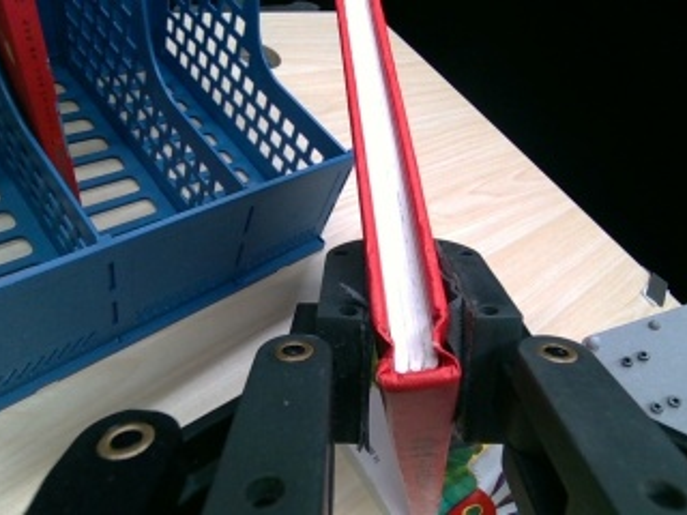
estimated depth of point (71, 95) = 0.39 m
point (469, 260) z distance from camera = 0.10 m
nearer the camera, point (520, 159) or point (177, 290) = point (177, 290)
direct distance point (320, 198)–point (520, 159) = 0.35 m
